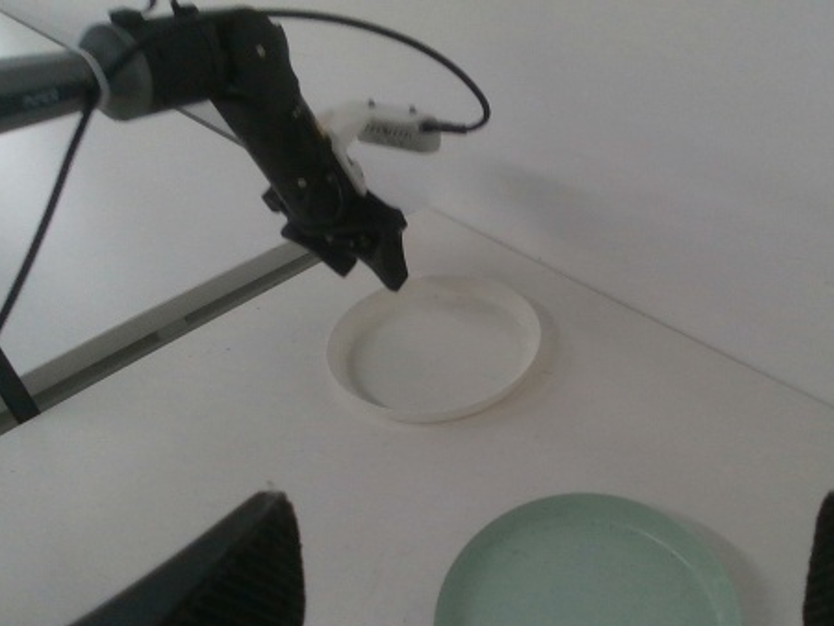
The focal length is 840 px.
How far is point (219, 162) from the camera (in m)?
0.98
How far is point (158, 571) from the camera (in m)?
0.09
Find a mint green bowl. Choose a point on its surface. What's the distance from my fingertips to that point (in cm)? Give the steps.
Where the fingertips would meet: at (558, 554), depth: about 11.9 cm
Mint green bowl: at (588, 584), depth: about 54.7 cm
Forward = object depth - fingertip depth = 54.7 - 11.9 = 42.8 cm
Right of the fingertips: about 4.3 cm
Down from the fingertips: about 13.3 cm
Total distance = sqrt(forward^2 + right^2 + down^2) = sqrt(42.8^2 + 4.3^2 + 13.3^2) = 45.0 cm
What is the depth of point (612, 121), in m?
0.66
